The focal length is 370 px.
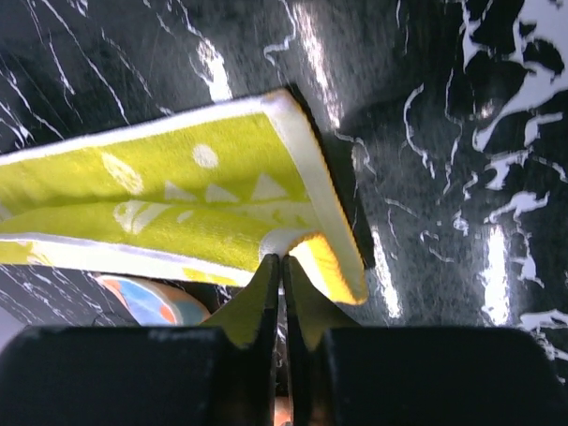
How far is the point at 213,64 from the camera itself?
0.16m

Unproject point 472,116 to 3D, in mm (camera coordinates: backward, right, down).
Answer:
(-132, 68, -35)

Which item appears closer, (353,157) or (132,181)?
(353,157)

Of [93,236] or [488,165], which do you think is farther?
[93,236]

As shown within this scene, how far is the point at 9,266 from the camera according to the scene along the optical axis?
1.604 ft

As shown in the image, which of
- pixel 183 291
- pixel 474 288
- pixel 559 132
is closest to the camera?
pixel 559 132

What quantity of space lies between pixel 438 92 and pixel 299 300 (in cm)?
9.1

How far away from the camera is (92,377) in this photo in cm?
3.1

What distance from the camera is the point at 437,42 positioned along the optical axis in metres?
0.12

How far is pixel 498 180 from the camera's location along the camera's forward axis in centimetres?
14.4

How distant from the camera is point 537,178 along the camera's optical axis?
0.451 feet

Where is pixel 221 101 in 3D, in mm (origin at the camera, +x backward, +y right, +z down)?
(-170, -29, -52)

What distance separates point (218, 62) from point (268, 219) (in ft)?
0.27

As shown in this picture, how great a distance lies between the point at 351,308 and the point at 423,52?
168 millimetres

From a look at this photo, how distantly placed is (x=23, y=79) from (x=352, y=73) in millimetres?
198

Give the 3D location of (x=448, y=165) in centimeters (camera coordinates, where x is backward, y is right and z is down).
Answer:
(-14.8, 6.7, -1.9)

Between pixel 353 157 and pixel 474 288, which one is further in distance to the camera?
pixel 474 288

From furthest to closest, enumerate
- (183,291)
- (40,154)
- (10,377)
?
1. (183,291)
2. (40,154)
3. (10,377)

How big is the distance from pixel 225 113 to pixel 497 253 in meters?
0.14

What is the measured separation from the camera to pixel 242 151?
0.18 meters

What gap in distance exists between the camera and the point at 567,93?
0.379 ft

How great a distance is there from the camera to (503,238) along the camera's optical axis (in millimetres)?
161

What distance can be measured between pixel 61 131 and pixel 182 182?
0.303 feet
